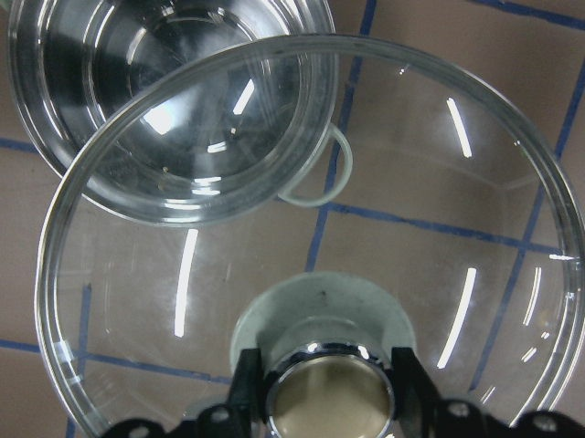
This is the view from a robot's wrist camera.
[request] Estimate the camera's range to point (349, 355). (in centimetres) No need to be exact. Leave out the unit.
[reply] 13
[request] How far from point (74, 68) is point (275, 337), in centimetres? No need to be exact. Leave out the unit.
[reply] 32
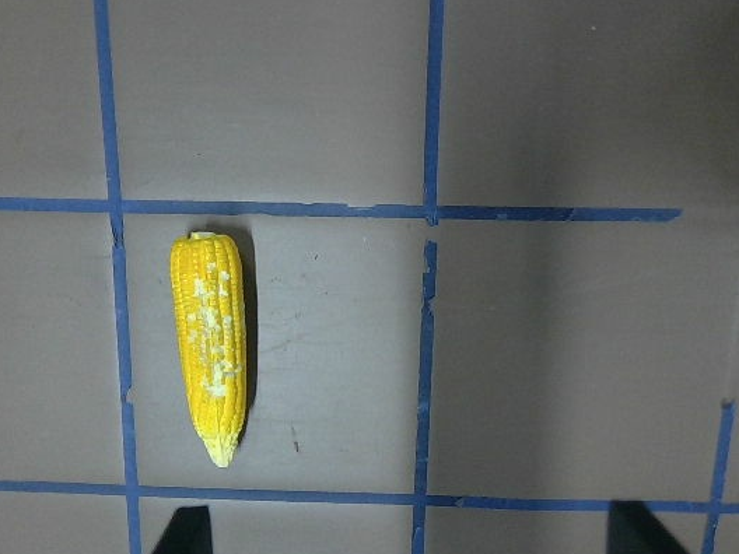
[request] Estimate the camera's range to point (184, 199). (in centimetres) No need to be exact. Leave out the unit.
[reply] 48
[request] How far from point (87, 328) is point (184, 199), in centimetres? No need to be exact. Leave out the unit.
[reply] 13
